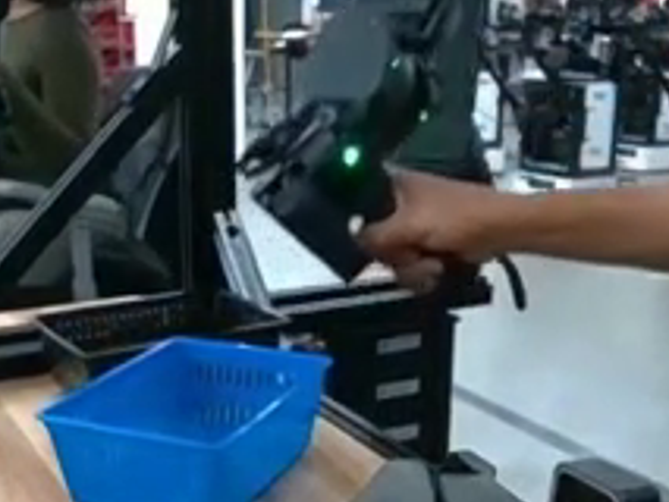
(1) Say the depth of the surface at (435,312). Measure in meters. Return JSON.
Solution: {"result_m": 0.933}
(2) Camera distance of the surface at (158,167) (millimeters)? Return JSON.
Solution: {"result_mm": 813}
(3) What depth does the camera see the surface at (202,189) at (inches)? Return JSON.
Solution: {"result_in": 31.5}
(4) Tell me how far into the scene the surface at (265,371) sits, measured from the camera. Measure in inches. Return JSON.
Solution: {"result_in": 25.3}
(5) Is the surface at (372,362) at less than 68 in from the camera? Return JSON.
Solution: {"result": true}
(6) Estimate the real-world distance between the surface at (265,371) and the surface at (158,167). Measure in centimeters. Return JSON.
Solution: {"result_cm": 24.0}
